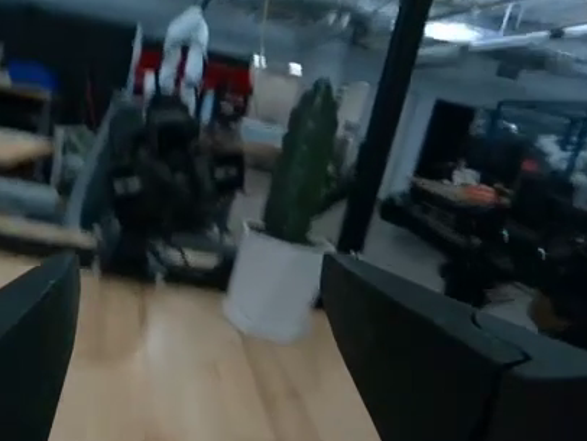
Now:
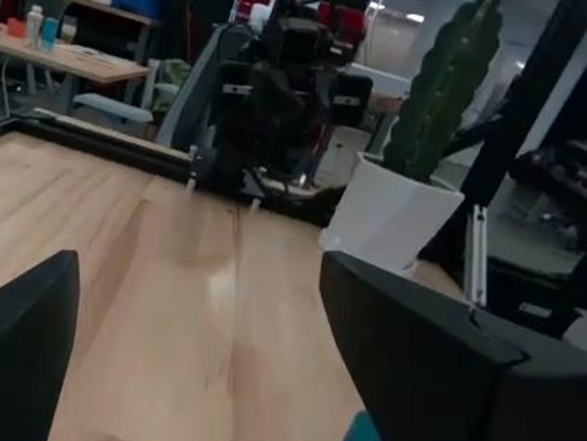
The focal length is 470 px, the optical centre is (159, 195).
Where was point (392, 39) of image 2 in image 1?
[278, 89]
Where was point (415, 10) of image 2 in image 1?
[295, 59]
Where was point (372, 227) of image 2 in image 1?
[264, 291]
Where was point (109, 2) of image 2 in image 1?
[7, 78]
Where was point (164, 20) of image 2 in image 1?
[63, 95]
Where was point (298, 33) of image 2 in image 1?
[169, 127]
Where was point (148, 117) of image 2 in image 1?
[55, 198]
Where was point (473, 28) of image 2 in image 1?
[315, 111]
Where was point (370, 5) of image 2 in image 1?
[253, 64]
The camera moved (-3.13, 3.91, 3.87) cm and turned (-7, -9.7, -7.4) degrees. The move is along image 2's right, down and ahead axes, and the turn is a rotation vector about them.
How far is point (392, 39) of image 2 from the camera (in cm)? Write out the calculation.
Same point in image 1: (278, 89)
Lens distortion: small
Corrected for the turn = (278, 89) rotated by (7, 9.7, 7.4) degrees = (392, 41)
Disparity in y = 41 − 39 = 2 px, too small to triangulate
Depth ≈ 429.1 cm
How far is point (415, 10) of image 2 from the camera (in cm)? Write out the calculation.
Same point in image 1: (295, 59)
Lens distortion: small
Corrected for the turn = (295, 59) rotated by (7, 9.7, 7.4) degrees = (418, 8)
Disparity in x = 418 − 415 = 3 px, too small to triangulate
Depth ≈ 444.1 cm
